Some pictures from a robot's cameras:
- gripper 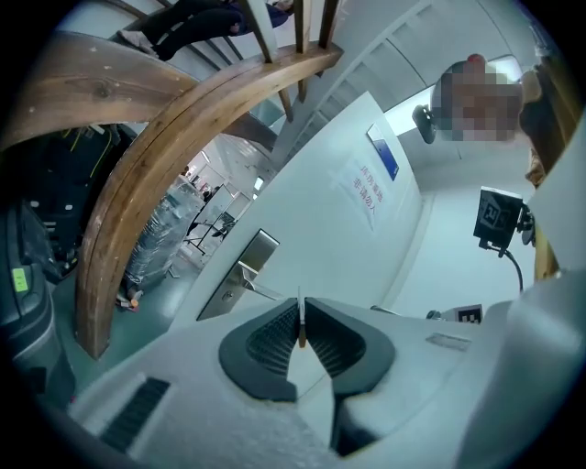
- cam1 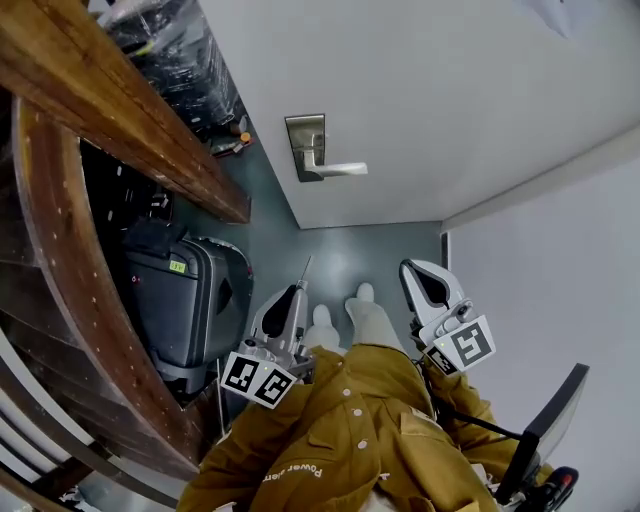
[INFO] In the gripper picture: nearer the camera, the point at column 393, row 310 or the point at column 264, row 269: The point at column 264, row 269.
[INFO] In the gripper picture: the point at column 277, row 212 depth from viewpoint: 14.8 inches.
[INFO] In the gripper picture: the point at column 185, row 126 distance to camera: 11.4 inches.
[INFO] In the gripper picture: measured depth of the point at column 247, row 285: 13.1 inches.
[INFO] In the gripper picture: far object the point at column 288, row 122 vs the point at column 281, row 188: The point at column 288, row 122.
